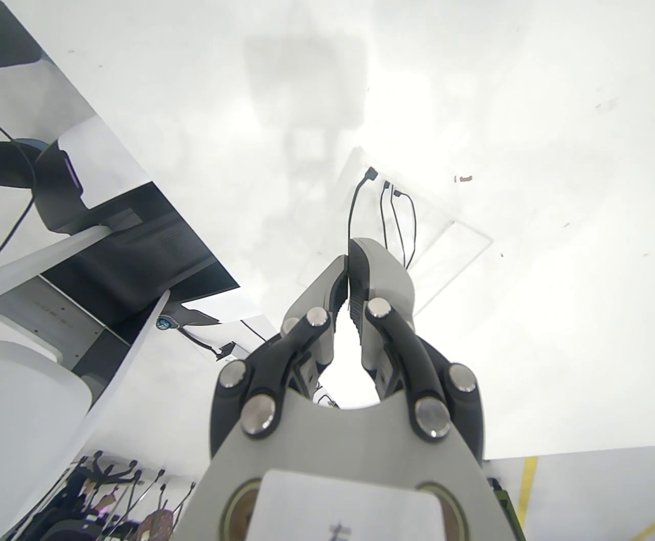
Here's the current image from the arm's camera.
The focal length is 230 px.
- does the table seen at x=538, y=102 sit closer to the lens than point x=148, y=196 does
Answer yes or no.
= yes
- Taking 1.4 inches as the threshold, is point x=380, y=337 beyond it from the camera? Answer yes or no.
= yes
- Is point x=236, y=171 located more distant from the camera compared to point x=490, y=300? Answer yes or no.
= no
